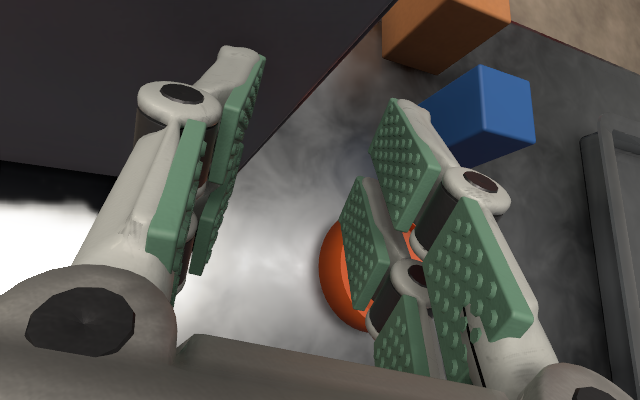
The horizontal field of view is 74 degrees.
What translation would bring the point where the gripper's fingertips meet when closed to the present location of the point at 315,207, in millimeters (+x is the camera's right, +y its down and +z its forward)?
(0, 16, 269)

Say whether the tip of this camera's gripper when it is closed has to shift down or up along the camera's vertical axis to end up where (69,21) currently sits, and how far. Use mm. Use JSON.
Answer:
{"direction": "up", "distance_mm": 51}

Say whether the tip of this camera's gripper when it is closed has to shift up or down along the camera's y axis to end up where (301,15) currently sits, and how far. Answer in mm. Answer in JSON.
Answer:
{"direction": "up", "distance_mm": 51}

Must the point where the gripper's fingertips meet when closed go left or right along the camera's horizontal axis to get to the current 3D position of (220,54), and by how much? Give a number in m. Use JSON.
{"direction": "left", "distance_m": 0.023}

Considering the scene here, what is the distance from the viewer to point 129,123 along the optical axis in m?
0.220

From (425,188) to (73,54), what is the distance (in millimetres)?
143

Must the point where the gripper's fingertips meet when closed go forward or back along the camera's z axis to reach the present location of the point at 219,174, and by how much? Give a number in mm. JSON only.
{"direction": "back", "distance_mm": 32}

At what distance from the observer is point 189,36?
0.148 meters

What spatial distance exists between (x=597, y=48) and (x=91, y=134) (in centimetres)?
288.8

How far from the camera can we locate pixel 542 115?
57.8 centimetres

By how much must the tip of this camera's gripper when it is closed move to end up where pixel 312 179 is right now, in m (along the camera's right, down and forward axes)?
(-0.003, -0.011, 0.274)

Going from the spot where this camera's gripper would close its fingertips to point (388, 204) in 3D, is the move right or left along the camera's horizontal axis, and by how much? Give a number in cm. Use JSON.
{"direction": "right", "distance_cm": 2.3}

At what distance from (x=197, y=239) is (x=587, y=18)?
3003mm

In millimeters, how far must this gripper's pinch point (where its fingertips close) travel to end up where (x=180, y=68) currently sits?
78

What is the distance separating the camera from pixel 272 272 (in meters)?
0.366

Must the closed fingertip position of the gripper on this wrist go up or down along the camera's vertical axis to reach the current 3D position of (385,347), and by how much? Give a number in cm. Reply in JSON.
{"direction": "down", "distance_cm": 4.5}

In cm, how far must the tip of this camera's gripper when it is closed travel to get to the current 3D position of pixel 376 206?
2.5

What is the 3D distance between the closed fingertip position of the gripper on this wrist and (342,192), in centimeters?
28.7

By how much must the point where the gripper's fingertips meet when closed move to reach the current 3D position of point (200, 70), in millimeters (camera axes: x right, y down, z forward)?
(-44, -43, 40)

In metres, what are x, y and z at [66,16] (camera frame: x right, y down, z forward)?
(-0.084, -0.061, 0.139)
